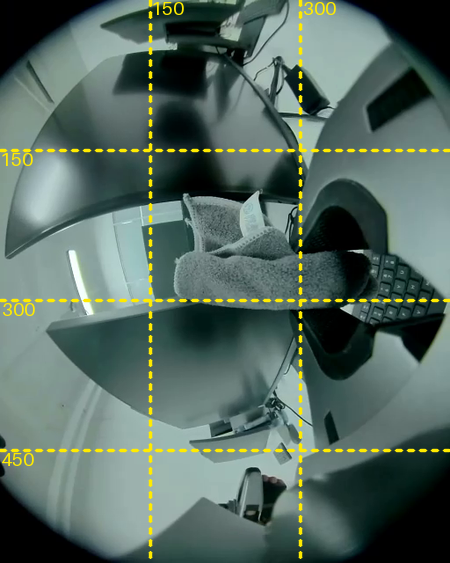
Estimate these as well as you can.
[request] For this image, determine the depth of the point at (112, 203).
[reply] Around 7.2cm.
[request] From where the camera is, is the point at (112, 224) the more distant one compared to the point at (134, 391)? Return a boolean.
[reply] True
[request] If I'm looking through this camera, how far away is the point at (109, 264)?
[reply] Around 216.2cm.
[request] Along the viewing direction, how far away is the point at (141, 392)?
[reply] Around 13.9cm.
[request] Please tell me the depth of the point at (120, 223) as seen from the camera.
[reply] Around 205.8cm.
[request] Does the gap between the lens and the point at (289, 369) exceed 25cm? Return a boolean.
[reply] True
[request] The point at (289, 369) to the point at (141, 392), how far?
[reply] Around 48.1cm.
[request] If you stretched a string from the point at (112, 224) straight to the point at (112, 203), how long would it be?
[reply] Around 301.0cm.
